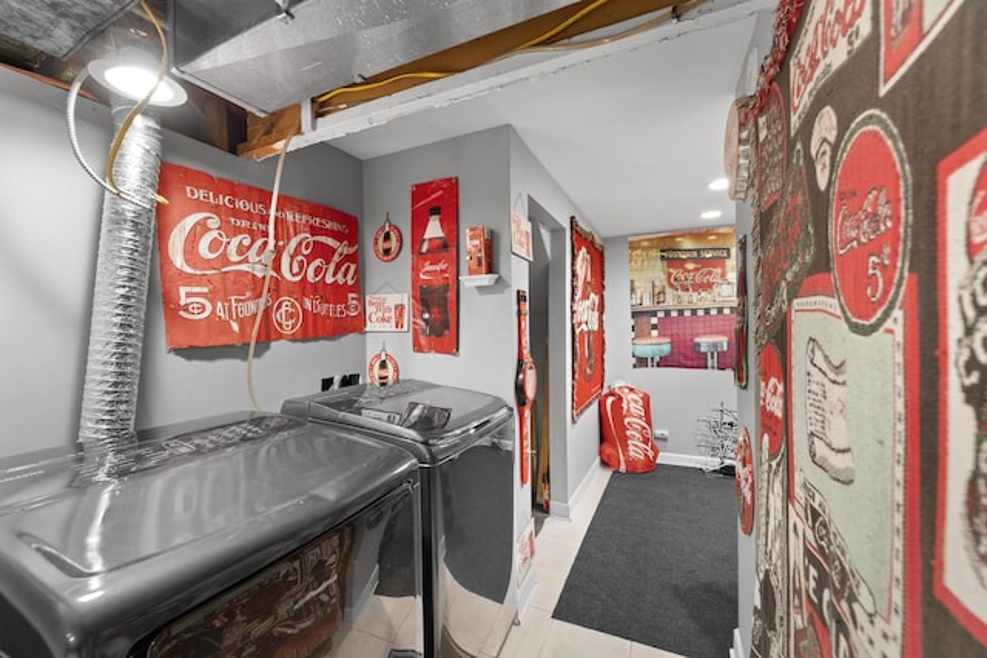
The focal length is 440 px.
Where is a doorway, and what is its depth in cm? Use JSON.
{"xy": [546, 355], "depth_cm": 275.5}
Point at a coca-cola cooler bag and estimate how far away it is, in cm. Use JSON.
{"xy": [626, 430], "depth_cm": 329.3}
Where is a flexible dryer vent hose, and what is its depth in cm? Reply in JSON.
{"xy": [122, 287], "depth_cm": 129.2}
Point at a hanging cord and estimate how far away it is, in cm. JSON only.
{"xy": [266, 275], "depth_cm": 164.0}
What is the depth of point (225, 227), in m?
1.59
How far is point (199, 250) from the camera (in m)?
1.53
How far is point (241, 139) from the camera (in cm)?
164.2
